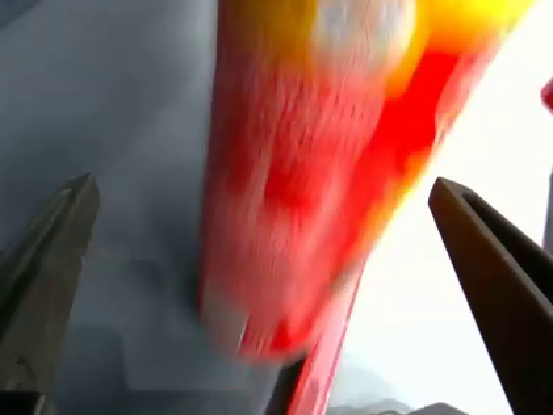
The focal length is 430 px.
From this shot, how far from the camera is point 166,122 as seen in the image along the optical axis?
284mm

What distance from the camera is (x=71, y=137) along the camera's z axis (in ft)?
0.870

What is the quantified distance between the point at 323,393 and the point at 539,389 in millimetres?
135

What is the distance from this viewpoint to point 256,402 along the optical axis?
18.9 centimetres

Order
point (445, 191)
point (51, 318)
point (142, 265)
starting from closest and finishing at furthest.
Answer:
point (51, 318) → point (445, 191) → point (142, 265)

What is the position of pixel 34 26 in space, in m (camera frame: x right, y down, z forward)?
(-0.194, -0.145, 0.327)

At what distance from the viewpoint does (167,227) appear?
0.237 metres

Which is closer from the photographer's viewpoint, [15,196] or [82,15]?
[15,196]

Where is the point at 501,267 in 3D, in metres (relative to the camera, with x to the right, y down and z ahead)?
(0.049, 0.013, 0.100)

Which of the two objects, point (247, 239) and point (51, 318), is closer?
point (51, 318)

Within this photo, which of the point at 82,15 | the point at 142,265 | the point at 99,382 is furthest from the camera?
the point at 82,15

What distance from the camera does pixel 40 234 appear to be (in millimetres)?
93

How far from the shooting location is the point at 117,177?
25.2 centimetres

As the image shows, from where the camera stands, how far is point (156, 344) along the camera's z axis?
198 mm

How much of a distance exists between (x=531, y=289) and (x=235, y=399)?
0.138 m

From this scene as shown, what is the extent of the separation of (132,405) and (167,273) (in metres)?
0.065

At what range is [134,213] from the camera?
0.784ft

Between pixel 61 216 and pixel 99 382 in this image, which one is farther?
pixel 99 382

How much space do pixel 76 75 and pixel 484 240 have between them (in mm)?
294

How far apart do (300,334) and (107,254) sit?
11.1cm

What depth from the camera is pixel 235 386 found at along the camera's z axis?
19.2 cm

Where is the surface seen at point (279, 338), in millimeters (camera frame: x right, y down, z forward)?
(1, 55, 181)

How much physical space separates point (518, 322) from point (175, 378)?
146 mm
